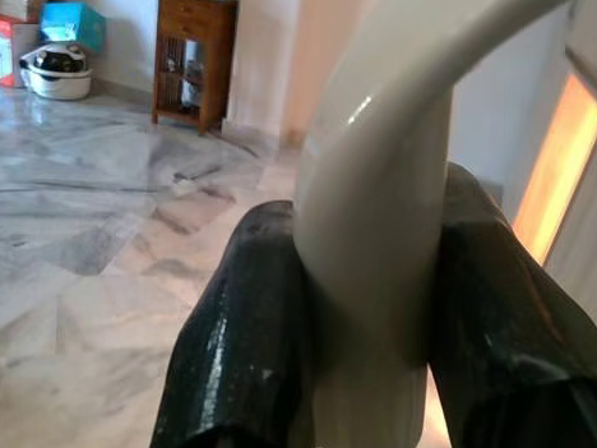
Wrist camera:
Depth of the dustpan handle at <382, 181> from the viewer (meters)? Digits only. 0.062
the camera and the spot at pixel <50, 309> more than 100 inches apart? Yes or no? No
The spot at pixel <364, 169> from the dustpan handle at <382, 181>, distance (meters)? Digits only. 0.003
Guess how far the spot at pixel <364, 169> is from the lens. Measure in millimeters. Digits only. 62
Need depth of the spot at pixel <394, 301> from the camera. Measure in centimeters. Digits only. 7.3
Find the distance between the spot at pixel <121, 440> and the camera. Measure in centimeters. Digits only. 97.0
